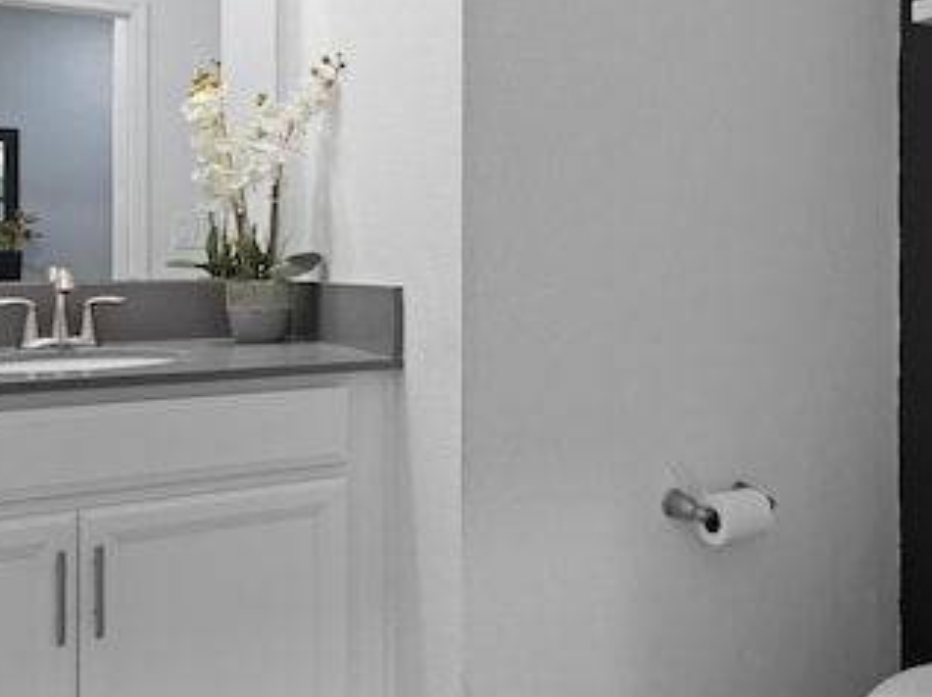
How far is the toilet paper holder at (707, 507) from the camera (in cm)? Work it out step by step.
Opposite edges: (662, 511), (776, 501)
Real size ≈ 19.4 cm
Size in pixels = sqrt((776 - 662)^2 + (511 - 501)^2) = 114 px
Focal length ≈ 990 px
Distance = focal length * real size / size in pixels = 990 * 19.4 / 114 = 168.5 cm
